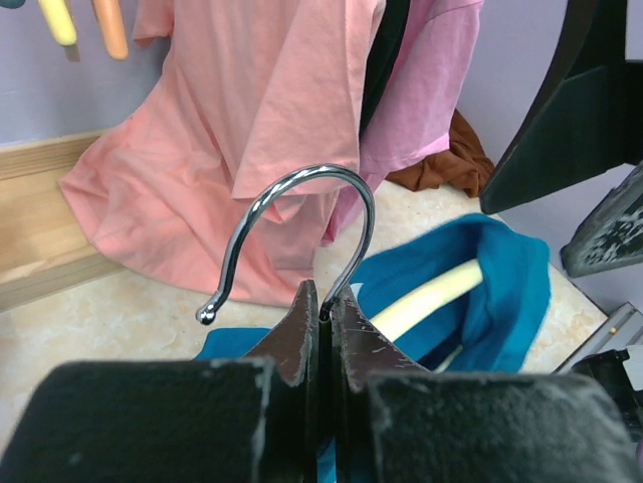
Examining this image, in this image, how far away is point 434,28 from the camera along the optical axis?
386 mm

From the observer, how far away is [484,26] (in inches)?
29.60

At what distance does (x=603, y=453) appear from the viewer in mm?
29

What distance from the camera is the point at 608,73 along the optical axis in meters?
0.175

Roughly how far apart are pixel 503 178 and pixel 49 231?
591 millimetres

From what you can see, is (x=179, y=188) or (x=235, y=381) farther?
(x=179, y=188)

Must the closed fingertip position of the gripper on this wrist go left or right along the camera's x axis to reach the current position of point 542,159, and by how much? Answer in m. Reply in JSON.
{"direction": "right", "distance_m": 0.103}

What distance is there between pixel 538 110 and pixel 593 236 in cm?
7.6

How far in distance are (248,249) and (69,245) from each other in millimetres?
247

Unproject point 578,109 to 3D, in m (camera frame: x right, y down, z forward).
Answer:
(0.117, -0.062, 0.180)

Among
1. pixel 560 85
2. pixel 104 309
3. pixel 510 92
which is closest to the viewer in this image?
pixel 560 85

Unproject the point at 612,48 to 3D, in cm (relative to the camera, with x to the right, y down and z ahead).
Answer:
(12.6, -8.5, 17.2)

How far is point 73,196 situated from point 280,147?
1.372ft

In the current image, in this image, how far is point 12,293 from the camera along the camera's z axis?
1.501 ft

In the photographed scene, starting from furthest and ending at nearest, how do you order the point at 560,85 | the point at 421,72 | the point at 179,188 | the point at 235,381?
1. the point at 179,188
2. the point at 421,72
3. the point at 560,85
4. the point at 235,381

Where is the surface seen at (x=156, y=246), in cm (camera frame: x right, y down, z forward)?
(-22.8, 0.5, 52.3)

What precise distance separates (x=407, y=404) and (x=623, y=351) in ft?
1.720

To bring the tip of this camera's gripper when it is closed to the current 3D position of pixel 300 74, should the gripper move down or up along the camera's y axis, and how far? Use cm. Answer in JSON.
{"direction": "up", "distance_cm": 14.5}

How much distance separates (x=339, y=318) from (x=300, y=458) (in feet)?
0.153

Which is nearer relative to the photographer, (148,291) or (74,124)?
(148,291)

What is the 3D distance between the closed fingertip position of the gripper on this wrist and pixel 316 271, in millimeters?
461

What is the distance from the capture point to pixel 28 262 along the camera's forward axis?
0.509 meters

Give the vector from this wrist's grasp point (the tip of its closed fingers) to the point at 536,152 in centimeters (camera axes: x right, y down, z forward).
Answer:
(9.9, -6.2, 3.6)

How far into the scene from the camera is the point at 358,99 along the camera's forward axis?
0.294 meters

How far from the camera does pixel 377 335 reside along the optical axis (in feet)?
0.308

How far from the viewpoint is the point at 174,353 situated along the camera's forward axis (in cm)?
48.4

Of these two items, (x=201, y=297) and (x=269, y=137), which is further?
(x=201, y=297)
